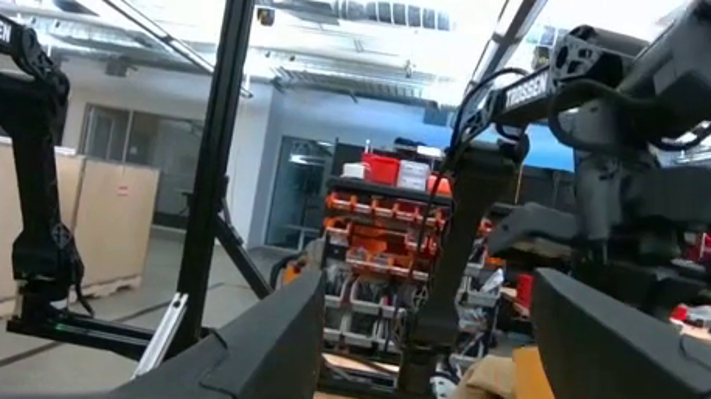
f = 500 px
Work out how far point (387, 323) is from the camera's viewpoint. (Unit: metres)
Maybe 2.22 metres.

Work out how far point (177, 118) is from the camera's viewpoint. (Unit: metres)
Maybe 5.06 metres.

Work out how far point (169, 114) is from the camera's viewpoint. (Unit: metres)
Maybe 5.07 metres.

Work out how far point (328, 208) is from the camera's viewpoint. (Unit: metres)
Maybe 2.37 metres.

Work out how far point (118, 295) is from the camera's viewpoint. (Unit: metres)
Maybe 3.73 metres.

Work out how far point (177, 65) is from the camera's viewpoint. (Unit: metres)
Maybe 5.11 metres.

